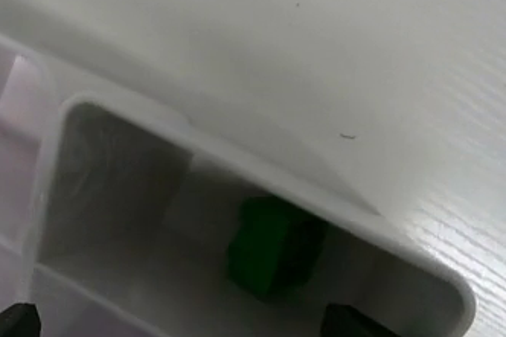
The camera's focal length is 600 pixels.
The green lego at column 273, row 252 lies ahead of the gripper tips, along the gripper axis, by 2 inches.
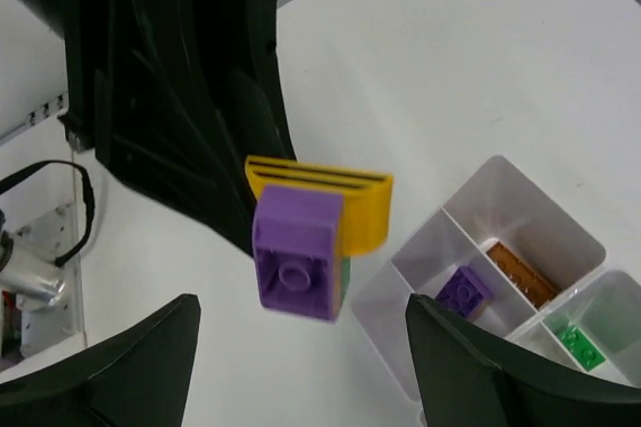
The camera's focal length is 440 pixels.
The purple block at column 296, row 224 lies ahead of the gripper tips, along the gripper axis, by 1 inch.
